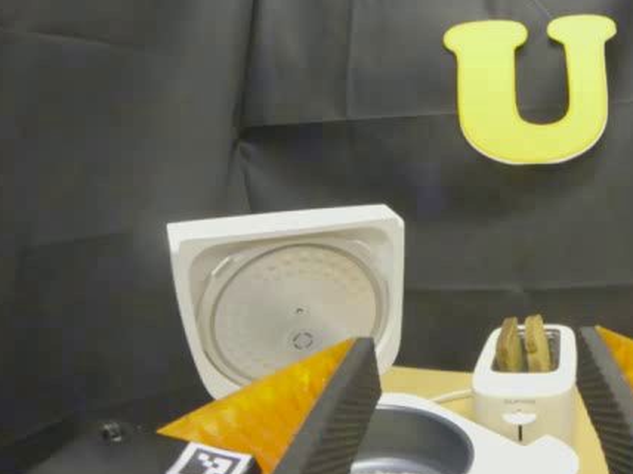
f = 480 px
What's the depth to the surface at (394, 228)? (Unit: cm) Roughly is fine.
That's 51 cm.
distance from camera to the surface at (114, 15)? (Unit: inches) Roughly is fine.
Its depth is about 33 in.
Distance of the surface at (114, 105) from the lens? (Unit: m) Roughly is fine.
About 0.89 m.
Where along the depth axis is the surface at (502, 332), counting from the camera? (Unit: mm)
Roughly 640 mm.
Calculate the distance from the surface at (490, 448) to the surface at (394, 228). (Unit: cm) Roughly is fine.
Estimated: 28 cm.
